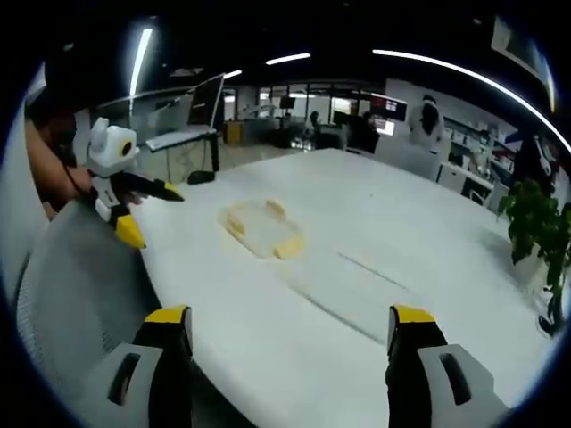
Depth of pixel x=385, y=216 from the viewer (centimeters)?
Answer:
Close to 44.2 centimeters.
delta depth pixel x=442, y=219 vs pixel x=206, y=224 (centimeters)?
Answer:
Roughly 8.3 centimeters.
Which is the more distant of pixel x=151, y=342 and pixel x=240, y=81?
Answer:
That's pixel x=240, y=81.
Please compute the straight-line distance between pixel x=206, y=224 and pixel x=363, y=106. [centimeters]
Answer:
Roughly 518.8 centimeters in a straight line.
From this vantage point, how far off is pixel x=388, y=151 (centimeters)?
Answer:
Somewhere near 109.8 centimeters.
What distance is pixel x=363, y=106 from the camera at (centimeters)?
Answer:
About 403.4 centimeters from the camera.
Measure the straight-line distance from pixel x=240, y=81 to pixel x=151, y=342. [centimeters]
Answer:
I'd say 593.8 centimeters.
